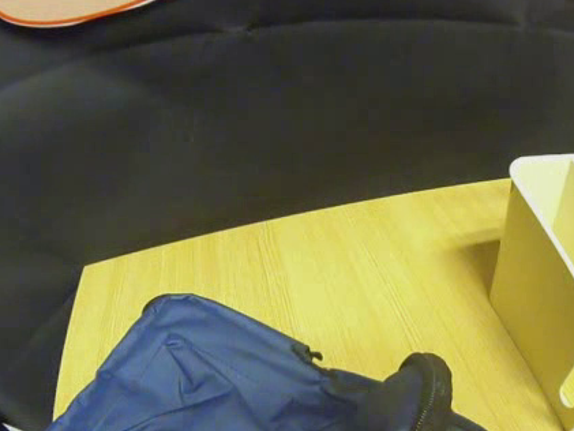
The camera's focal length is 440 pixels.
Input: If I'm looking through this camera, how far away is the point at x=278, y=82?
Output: about 51.5 cm
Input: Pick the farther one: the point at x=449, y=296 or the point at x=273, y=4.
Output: the point at x=449, y=296
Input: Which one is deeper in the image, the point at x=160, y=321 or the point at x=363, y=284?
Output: the point at x=363, y=284
